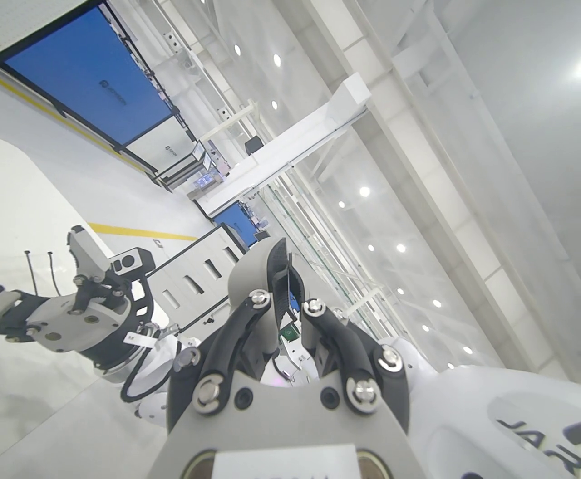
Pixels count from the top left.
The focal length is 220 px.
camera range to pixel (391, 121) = 252 centimeters
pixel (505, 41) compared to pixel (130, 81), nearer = pixel (505, 41)
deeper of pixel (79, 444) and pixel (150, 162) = pixel (150, 162)
